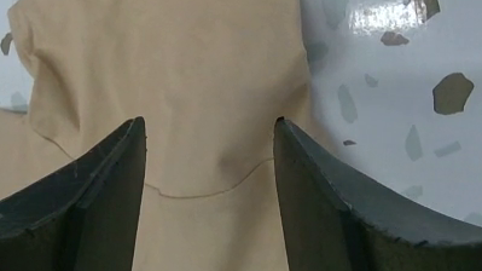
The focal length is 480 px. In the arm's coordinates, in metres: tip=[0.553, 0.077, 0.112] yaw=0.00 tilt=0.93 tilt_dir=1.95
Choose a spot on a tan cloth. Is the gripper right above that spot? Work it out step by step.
Tan cloth: pixel (163, 21)
Spot straight below the gripper: (290, 105)
Error right in the picture ≈ -0.072 m
Error up in the picture ≈ 0.042 m
Picture right, in the arm's axes = (cos(yaw), sin(yaw)) = (cos(0.00), sin(0.00)) = (1.000, 0.000)
Picture up, in the arm's axes = (-sin(yaw), cos(yaw)) = (0.000, 1.000)
Move = error right × picture right + error up × picture up = -0.072 × (1.000, 0.000) + 0.042 × (0.000, 1.000) = (-0.072, 0.042) m
Goal = tip + move = (0.553, 0.077) + (-0.072, 0.042) = (0.481, 0.119) m
Length of the move = √((-0.072)² + 0.042²) = 0.083 m
Lined up (within 0.02 m)? 0.083 ≥ 0.02, so no
